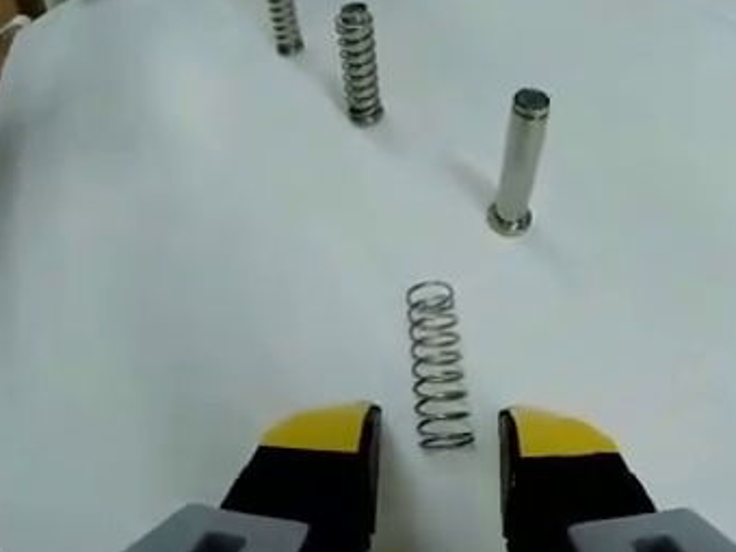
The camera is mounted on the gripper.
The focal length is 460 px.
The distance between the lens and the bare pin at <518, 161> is 139 millimetres.
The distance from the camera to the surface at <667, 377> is 128 millimetres.
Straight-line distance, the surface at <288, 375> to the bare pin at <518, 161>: 102 millimetres.
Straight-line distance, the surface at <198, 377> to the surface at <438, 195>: 115 millimetres.
